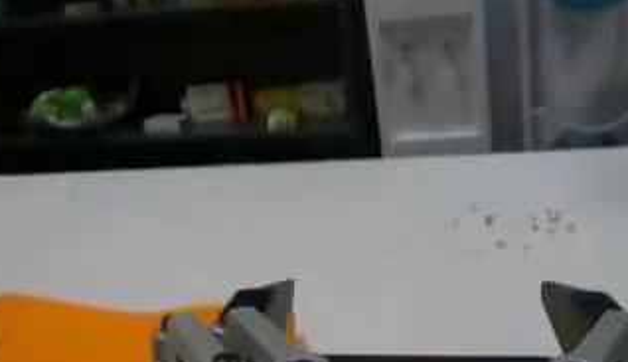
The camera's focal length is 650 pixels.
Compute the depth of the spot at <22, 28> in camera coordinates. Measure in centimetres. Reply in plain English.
Seen from the camera, the spot at <22, 28> lies at a depth of 219.1 cm.
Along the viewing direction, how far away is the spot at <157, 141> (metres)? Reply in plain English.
Relative to the camera, the spot at <157, 141> sits at a depth of 2.223 m.
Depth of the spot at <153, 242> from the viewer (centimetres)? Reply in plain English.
In camera coordinates, the spot at <153, 242> has a depth of 58.7 cm.
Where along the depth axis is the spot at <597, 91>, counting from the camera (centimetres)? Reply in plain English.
Measured from the camera, the spot at <597, 91> is 172.5 cm away.
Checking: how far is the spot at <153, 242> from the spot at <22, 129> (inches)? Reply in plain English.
Measured in 3D, the distance from the spot at <153, 242> to the spot at <22, 129> is 71.9 in.
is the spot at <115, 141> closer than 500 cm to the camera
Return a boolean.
true
